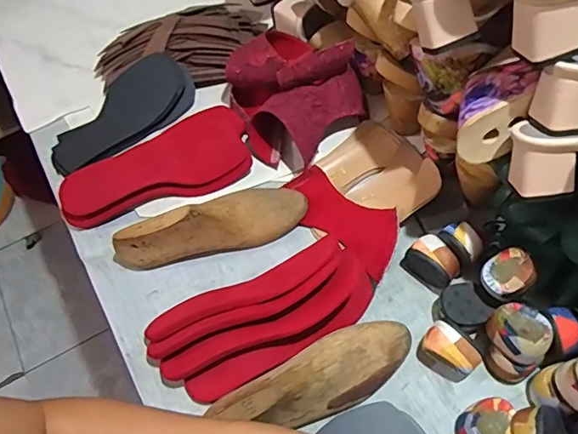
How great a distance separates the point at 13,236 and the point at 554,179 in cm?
163.4

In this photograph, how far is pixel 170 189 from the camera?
0.686 m

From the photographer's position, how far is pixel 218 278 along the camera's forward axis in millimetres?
637

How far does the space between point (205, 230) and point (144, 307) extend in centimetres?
12.1

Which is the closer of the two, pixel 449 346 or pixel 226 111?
pixel 449 346

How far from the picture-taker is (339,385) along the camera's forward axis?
20.70 inches

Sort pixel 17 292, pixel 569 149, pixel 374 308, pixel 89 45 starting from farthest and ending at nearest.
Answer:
pixel 17 292 → pixel 89 45 → pixel 374 308 → pixel 569 149

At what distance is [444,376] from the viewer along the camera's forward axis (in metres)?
0.564

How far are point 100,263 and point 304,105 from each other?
0.331m

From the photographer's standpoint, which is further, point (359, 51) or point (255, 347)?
point (359, 51)

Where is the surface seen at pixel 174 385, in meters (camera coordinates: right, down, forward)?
(-0.127, 0.187, 0.568)

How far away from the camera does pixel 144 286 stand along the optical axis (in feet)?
2.092

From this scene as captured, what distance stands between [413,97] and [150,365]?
45.7 centimetres

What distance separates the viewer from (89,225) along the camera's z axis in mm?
677

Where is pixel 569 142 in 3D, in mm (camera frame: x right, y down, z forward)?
(242, -64, 422)

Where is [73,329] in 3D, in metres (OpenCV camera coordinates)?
(-0.636, 0.333, 1.523)

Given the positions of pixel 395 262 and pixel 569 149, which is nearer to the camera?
pixel 569 149

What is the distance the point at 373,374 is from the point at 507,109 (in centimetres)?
30.5

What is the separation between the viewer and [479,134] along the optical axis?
18.73 inches

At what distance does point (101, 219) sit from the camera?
67.6 cm

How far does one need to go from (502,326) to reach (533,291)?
0.268ft

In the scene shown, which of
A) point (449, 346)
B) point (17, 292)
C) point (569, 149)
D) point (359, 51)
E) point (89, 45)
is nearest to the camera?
point (569, 149)

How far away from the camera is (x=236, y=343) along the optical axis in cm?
55.6
